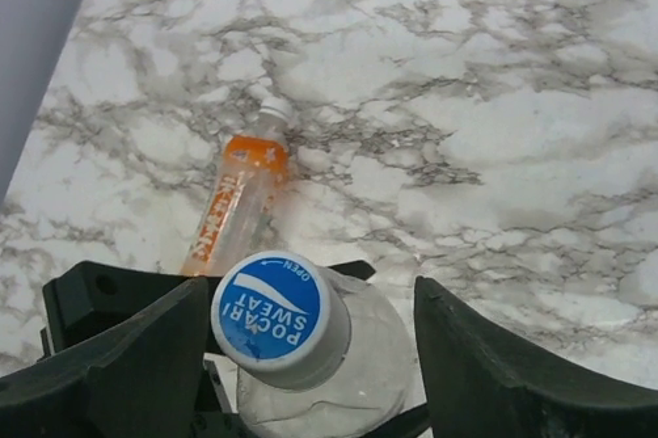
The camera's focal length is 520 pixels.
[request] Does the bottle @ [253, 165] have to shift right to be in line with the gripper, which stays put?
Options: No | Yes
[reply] Yes
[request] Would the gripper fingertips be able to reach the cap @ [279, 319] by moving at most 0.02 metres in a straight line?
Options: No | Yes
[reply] No
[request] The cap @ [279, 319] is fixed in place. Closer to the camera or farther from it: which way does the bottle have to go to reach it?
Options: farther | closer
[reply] closer
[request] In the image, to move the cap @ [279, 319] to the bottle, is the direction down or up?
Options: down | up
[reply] up
